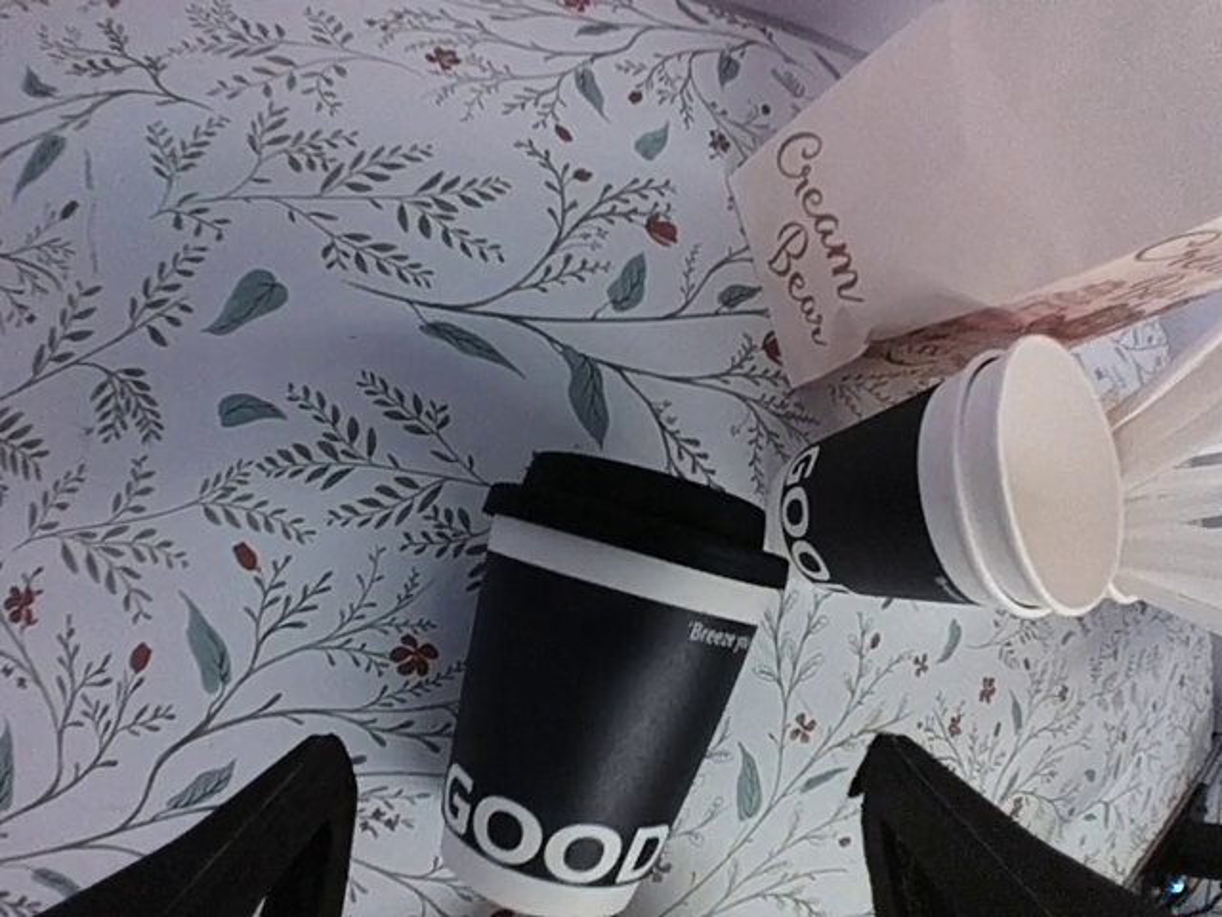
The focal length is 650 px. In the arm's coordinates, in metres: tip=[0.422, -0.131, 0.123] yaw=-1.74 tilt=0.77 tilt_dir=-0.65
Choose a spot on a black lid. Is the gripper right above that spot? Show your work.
Black lid: pixel (642, 511)
Where the gripper would land: (510, 716)
Error right in the picture ≈ 0.027 m
Error up in the picture ≈ 0.048 m
Picture right, in the arm's axes = (cos(yaw), sin(yaw)) = (cos(-1.74), sin(-1.74)) = (-0.168, -0.986)
Picture up, in the arm's axes = (-sin(yaw), cos(yaw)) = (0.986, -0.168)
Move = error right × picture right + error up × picture up = 0.027 × (-0.168, -0.986) + 0.048 × (0.986, -0.168) = (0.043, -0.035) m
Goal = tip + move = (0.422, -0.131) + (0.043, -0.035) = (0.465, -0.166) m
Distance to move = √(0.043² + (-0.035)²) = 0.055 m
Lined up (within 0.02 m)? 0.055 ≥ 0.02, so no
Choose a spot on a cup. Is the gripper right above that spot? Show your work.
Cup: pixel (631, 587)
Where the gripper would land: (510, 716)
Error right in the picture ≈ 0.021 m
Error up in the picture ≈ 0.031 m
Picture right, in the arm's axes = (cos(yaw), sin(yaw)) = (cos(-1.74), sin(-1.74)) = (-0.168, -0.986)
Picture up, in the arm's axes = (-sin(yaw), cos(yaw)) = (0.986, -0.168)
Move = error right × picture right + error up × picture up = 0.021 × (-0.168, -0.986) + 0.031 × (0.986, -0.168) = (0.027, -0.026) m
Goal = tip + move = (0.422, -0.131) + (0.027, -0.026) = (0.449, -0.157) m
Distance to move = √(0.027² + (-0.026)²) = 0.037 m
Lined up (within 0.02 m)? 0.037 ≥ 0.02, so no
